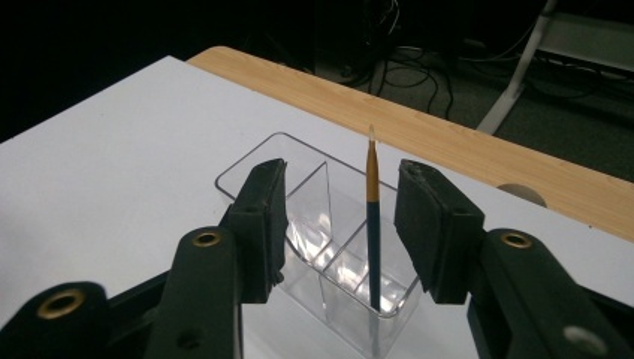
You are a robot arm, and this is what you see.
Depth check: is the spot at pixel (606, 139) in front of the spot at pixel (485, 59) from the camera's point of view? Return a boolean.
true
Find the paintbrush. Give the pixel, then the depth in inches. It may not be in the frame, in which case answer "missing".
(371, 225), 7.3 inches
